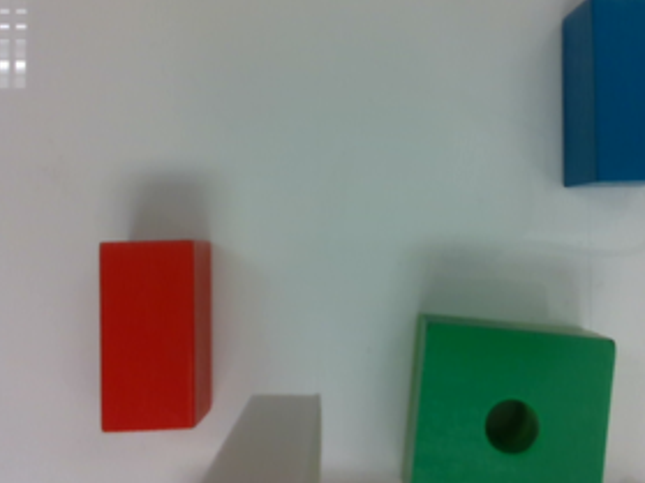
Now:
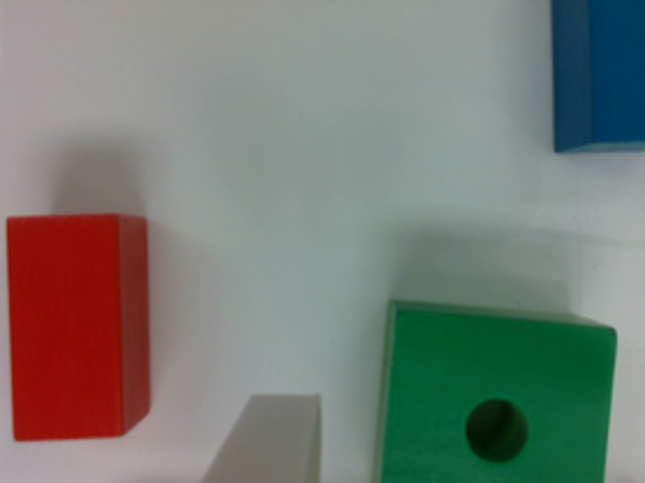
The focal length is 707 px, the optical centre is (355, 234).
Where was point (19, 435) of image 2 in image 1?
[106, 427]
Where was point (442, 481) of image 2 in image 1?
[465, 470]
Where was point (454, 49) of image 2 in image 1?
[475, 97]
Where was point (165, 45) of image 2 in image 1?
[227, 93]
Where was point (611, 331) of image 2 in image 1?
[611, 342]
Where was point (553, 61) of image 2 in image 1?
[562, 107]
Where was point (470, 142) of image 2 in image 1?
[489, 176]
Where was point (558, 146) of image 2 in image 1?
[566, 181]
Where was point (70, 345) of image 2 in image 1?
[152, 350]
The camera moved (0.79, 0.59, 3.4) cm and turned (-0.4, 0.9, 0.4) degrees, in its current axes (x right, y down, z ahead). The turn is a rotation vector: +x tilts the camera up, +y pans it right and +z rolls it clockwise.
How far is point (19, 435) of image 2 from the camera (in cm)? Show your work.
Match in image 1: (106, 427)
Lens distortion: small
Corrected for the turn = (106, 427) rotated by (0.4, -0.9, -0.4) degrees = (95, 425)
Parallax in x = 95 − 19 = 76 px
Pixels from centre = 95 − 355 = -260 px
Depth = (focal length × move right − pixels from centre × move ahead) ÷ parallax = (707 × 0.79 − (-260) × 3.4) ÷ 76 = (558.53 − (-884)) ÷ 76 = 1442.53 ÷ 76 = 19.0 cm
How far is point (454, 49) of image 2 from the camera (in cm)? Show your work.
Match in image 1: (475, 97)
Lens distortion: small
Corrected for the turn = (475, 97) rotated by (0.4, -0.9, -0.4) degrees = (463, 91)
Parallax in y = 91 − 49 = 42 px
Pixels from centre = 91 − 234 = -143 px
Depth = (focal length × move down − pixels from centre × move ahead) ÷ parallax = (707 × 0.59 − (-143) × 3.4) ÷ 42 = (417.13 − (-486.2)) ÷ 42 = 903.33 ÷ 42 = 21.5 cm
